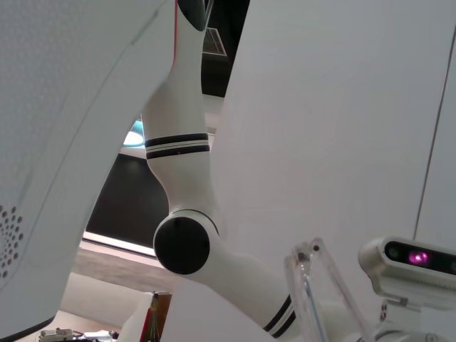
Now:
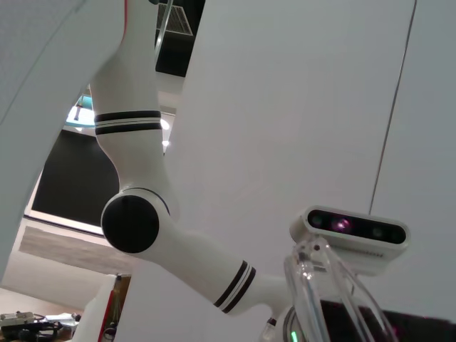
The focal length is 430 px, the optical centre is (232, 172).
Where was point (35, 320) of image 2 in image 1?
[74, 337]
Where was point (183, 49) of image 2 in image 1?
[220, 71]
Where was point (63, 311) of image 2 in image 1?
[100, 329]
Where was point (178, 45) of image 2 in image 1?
[214, 67]
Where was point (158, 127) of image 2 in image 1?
[206, 149]
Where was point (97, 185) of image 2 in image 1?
[133, 203]
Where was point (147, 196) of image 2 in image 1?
[197, 217]
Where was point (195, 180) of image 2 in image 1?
[236, 200]
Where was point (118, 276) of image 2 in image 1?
[155, 294]
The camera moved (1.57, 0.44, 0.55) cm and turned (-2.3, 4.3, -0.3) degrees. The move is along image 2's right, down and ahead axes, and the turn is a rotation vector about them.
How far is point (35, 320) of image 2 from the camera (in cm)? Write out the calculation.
Same point in image 1: (74, 337)
Lens distortion: small
With the camera's turn undone = (74, 337) rotated by (2.3, -4.3, 0.3) degrees = (38, 321)
Disparity in x = 38 - 35 = 3 px, too small to triangulate
Estimated depth: about 320.0 cm
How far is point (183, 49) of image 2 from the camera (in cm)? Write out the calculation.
Same point in image 1: (220, 71)
Lens distortion: small
With the camera's turn undone = (220, 71) rotated by (2.3, -4.3, 0.3) degrees = (188, 52)
Disparity in x = 188 - 183 = 5 px, too small to triangulate
Estimated depth: about 438.6 cm
